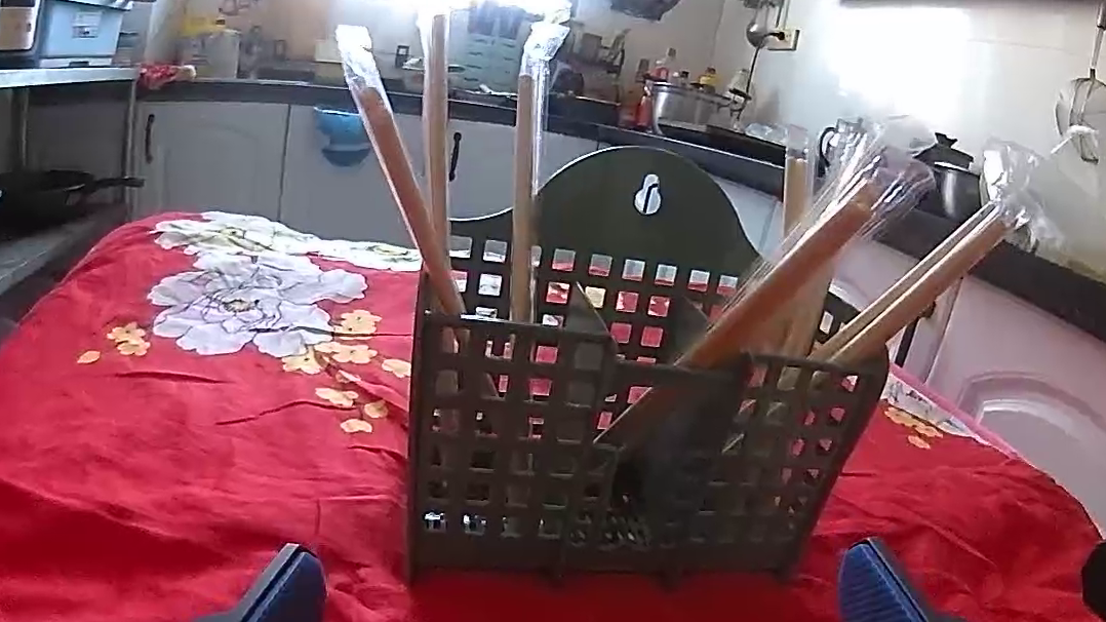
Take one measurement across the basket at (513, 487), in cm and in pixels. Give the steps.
Physical size ≈ 13.0 cm
Opposite edges: (644, 572), (652, 262)
Size in the image = √((652 - 644)² + (572 - 262)²) = 310 px
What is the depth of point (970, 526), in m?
0.30
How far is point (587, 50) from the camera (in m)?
1.93
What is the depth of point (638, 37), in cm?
198.0
